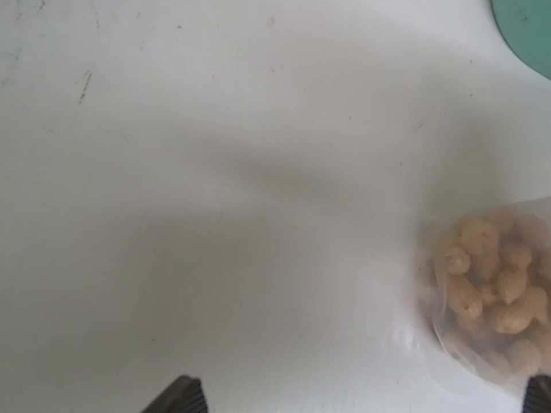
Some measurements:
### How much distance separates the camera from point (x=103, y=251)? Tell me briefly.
5.8 inches, roughly.

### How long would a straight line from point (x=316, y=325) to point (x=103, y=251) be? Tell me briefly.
Around 3.1 inches.

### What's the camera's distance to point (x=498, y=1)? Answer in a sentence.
I'd say 7.2 inches.

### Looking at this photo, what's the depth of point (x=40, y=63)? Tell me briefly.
About 6.0 inches.

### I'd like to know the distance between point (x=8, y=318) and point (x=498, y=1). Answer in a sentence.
I'd say 9.7 inches.

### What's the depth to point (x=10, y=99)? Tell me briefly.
Roughly 5.9 inches from the viewpoint.

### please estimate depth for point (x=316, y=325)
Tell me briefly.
Around 6.1 inches.

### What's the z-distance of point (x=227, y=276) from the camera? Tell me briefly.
Somewhere near 6.0 inches.

